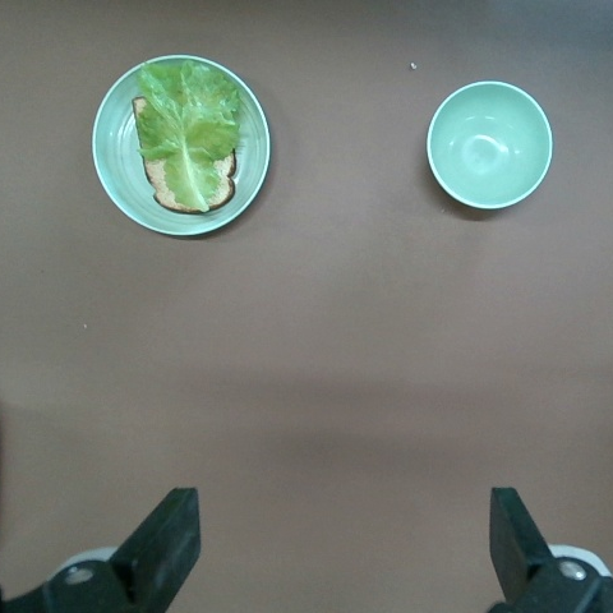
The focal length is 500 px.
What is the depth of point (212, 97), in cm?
54.9
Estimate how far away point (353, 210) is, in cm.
58.0
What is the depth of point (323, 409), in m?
0.594
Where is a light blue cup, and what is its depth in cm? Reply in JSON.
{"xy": [491, 130], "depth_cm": 55.8}
